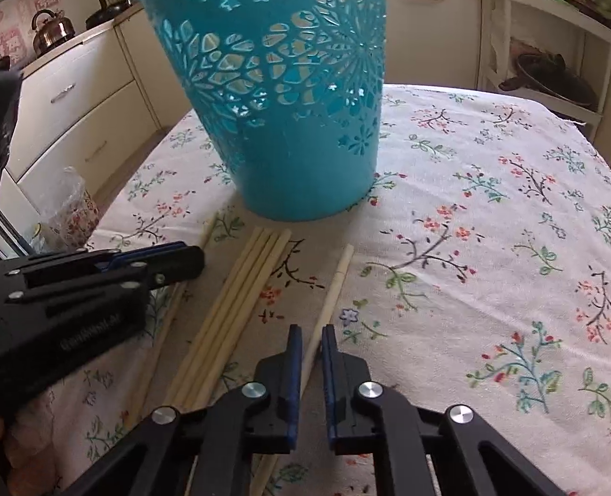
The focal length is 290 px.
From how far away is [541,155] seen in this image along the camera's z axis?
186mm

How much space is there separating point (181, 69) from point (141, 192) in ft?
0.54

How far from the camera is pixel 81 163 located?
92.8 cm

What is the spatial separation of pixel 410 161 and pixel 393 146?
0.02 m

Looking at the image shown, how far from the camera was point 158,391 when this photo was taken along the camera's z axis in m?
0.12

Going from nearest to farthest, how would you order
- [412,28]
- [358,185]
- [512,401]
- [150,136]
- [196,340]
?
[512,401]
[196,340]
[358,185]
[412,28]
[150,136]

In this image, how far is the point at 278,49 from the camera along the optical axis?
3.72 inches

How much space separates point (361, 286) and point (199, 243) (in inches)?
4.26

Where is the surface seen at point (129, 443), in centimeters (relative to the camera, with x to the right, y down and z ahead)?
(-4.3, 4.6, 4.8)

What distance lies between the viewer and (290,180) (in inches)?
6.04

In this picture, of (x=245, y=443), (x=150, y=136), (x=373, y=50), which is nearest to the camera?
(x=245, y=443)

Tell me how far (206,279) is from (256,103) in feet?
0.33

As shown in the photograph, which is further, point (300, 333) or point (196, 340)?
point (196, 340)

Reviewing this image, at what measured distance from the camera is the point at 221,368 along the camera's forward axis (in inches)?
4.86

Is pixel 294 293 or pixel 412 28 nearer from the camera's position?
pixel 294 293

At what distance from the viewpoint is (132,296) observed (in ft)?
0.29

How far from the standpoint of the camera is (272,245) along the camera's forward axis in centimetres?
16.7

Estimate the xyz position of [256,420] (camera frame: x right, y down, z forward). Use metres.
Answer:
(-0.014, 0.047, 0.068)

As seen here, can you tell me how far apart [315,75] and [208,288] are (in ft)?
0.40

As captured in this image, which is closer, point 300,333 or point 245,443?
point 245,443

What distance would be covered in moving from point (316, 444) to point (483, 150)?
240 millimetres

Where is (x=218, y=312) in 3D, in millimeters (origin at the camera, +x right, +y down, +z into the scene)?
(-45, 33, 144)

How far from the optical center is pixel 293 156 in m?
0.14
